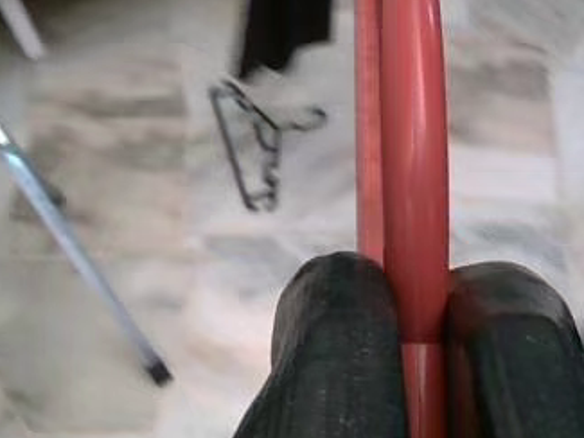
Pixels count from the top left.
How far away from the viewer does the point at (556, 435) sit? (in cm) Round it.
6 centimeters
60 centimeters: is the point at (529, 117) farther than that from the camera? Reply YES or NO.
YES
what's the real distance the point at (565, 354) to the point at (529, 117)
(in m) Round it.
1.19 meters
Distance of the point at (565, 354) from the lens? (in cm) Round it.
7 centimeters
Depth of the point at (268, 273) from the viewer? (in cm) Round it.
107 centimeters
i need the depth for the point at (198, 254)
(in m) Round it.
1.12 meters
